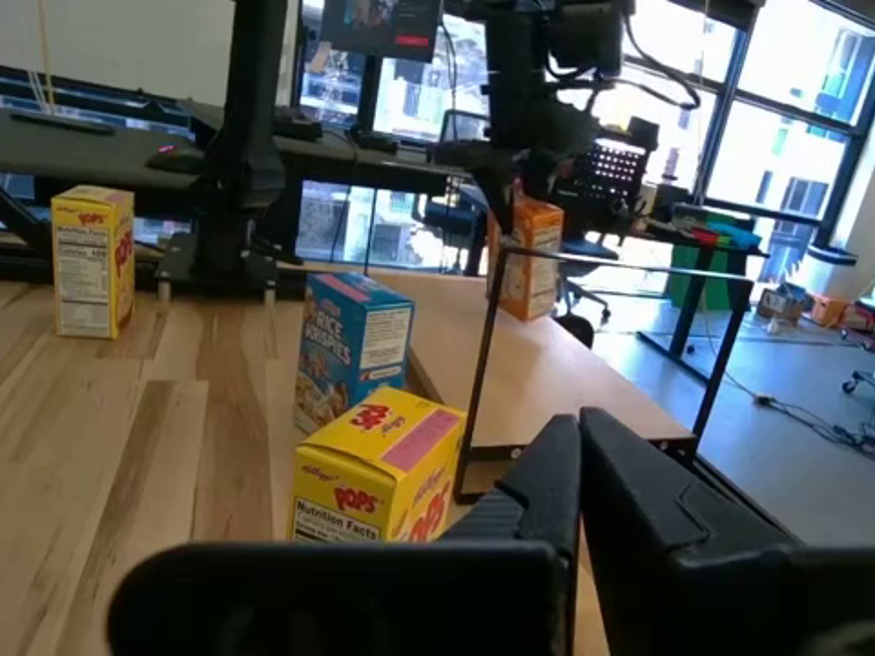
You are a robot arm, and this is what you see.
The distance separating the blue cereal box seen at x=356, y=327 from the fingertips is 0.311 m.
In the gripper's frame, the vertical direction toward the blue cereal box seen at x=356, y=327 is down.
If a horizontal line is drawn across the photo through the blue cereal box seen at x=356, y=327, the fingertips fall below it.
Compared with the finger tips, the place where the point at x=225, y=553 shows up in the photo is lower.
